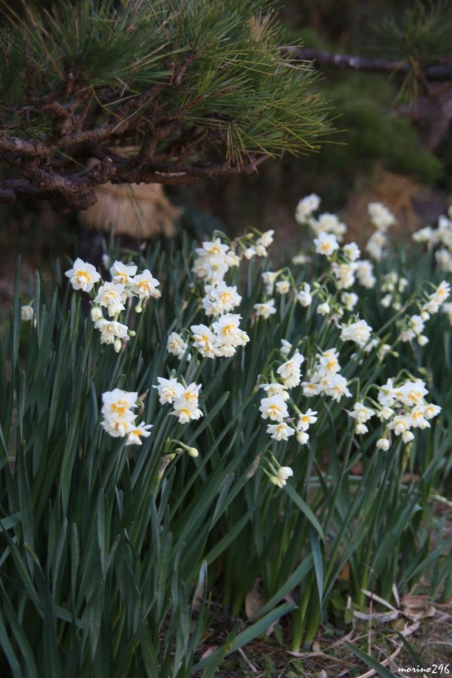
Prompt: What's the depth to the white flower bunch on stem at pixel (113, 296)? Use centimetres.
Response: 105.1 centimetres

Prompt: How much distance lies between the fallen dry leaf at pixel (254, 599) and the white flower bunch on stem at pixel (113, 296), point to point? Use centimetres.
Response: 45.6 centimetres

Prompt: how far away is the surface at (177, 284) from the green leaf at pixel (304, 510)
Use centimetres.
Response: 39.5 centimetres

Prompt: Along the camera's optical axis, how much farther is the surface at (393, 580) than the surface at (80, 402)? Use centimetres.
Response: 22.9 centimetres

